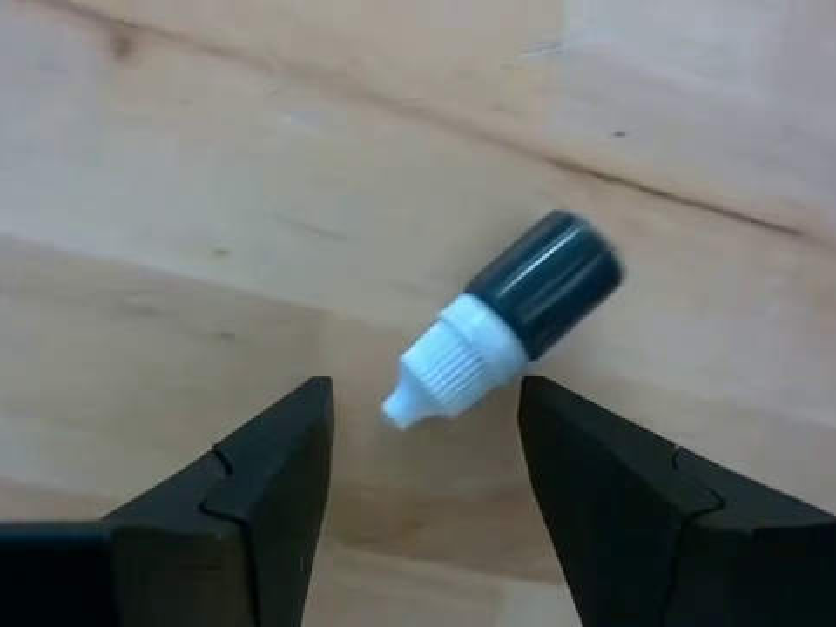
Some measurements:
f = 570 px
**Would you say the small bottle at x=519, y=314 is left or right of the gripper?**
Right.

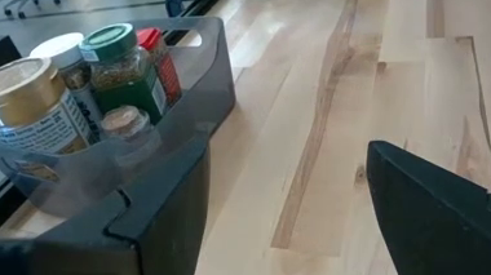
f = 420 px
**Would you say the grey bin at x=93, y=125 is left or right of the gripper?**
Left.

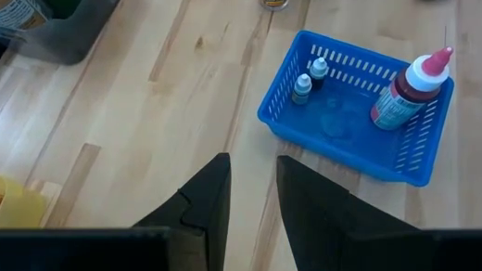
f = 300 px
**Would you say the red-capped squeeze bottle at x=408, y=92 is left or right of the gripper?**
Right.

